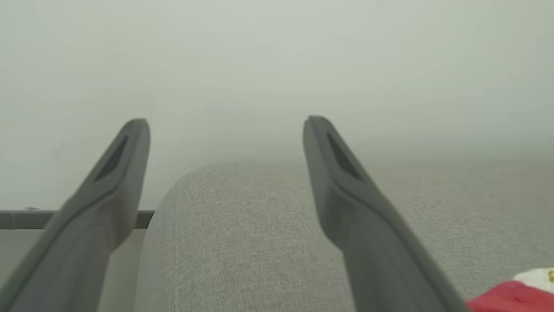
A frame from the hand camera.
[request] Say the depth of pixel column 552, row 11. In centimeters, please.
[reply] 73.2 cm
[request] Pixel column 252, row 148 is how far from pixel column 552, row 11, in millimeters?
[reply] 561 mm
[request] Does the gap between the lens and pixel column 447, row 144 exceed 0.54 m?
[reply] yes
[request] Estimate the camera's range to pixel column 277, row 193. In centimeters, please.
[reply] 43.8 cm
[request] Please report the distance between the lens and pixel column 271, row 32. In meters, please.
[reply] 0.657 m
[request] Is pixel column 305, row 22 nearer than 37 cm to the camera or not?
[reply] no
